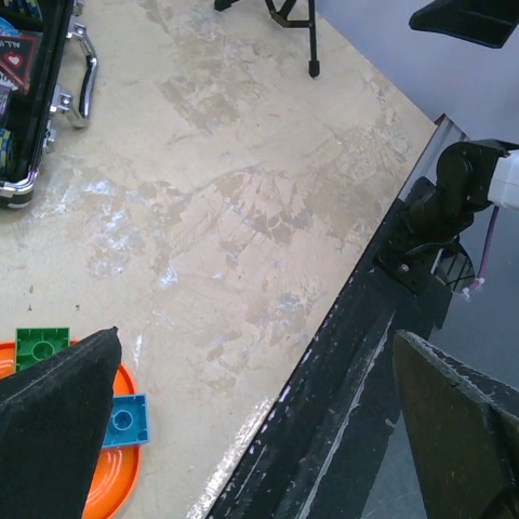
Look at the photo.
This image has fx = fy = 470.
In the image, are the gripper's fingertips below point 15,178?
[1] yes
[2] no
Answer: [1]
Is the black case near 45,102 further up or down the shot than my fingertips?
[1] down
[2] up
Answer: [2]
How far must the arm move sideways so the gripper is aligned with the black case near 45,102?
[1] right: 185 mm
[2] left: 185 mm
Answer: [2]
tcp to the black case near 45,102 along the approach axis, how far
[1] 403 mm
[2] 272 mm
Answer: [2]
